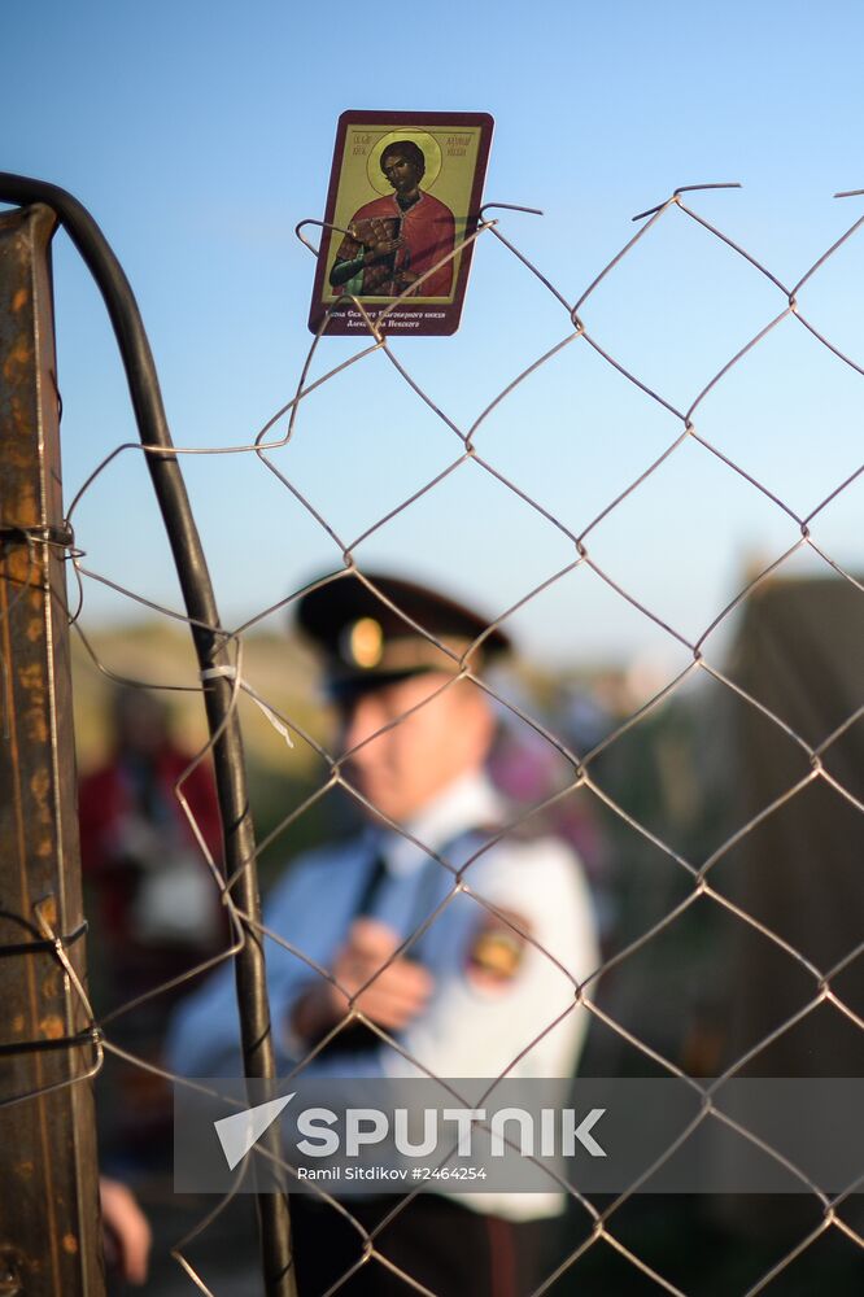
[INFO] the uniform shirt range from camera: 243 cm
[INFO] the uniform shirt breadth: 60 cm
